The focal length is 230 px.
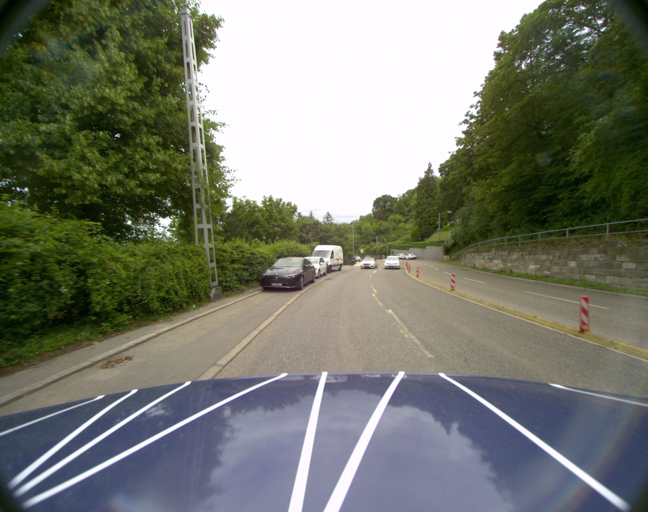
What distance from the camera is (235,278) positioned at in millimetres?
9449

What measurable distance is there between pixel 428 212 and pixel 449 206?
23992 millimetres

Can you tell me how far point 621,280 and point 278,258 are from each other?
1577 centimetres

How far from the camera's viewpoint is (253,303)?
26.2ft

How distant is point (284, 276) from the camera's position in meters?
9.55

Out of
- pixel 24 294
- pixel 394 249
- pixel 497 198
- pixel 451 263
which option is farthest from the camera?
pixel 394 249

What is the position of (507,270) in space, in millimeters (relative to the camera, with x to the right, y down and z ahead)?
(13596, 914, 17017)

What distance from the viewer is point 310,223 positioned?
4671 centimetres

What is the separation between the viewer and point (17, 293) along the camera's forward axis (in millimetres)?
3175

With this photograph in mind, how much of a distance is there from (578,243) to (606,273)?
3895 millimetres

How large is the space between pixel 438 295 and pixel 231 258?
8.43 m

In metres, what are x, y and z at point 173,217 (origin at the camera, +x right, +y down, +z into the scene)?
(-5.69, -1.55, 8.52)

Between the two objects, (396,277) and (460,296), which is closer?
(460,296)

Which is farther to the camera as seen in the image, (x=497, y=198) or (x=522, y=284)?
(x=497, y=198)

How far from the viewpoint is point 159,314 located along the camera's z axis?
556cm

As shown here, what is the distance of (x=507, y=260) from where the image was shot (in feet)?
56.4

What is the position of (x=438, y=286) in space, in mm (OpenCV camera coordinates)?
(5802, 1442, 11657)

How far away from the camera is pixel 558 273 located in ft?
39.8

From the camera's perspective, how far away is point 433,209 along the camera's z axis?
7143 centimetres

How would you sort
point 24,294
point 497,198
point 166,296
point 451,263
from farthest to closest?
1. point 451,263
2. point 497,198
3. point 166,296
4. point 24,294

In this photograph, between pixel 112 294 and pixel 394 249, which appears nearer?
pixel 112 294

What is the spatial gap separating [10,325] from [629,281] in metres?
17.2

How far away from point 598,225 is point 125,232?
71.0 feet
